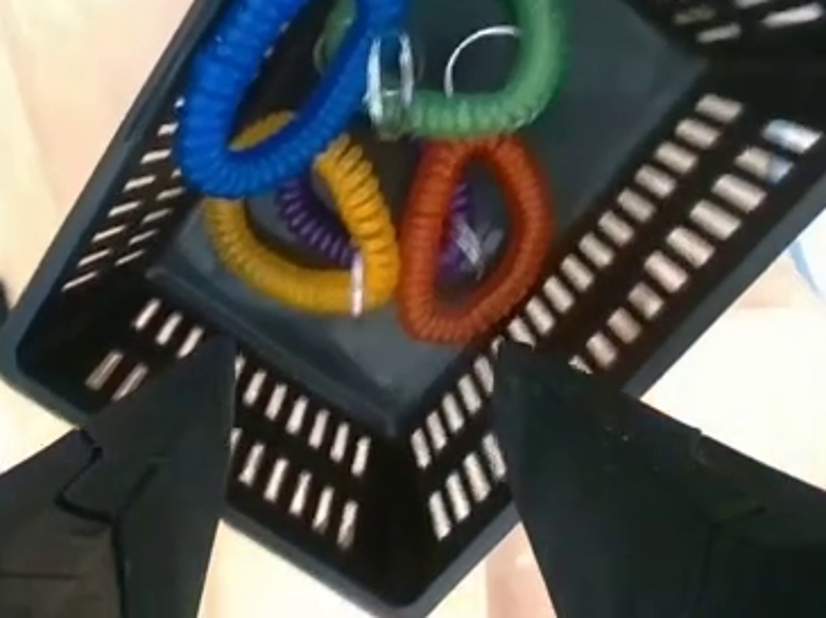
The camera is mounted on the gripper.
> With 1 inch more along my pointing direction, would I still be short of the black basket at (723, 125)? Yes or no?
Yes
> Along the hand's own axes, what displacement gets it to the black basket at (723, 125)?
78 millimeters right, 24 millimeters up, 61 millimeters forward
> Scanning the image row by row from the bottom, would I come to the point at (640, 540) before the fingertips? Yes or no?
Yes
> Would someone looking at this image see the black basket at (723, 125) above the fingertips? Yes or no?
Yes
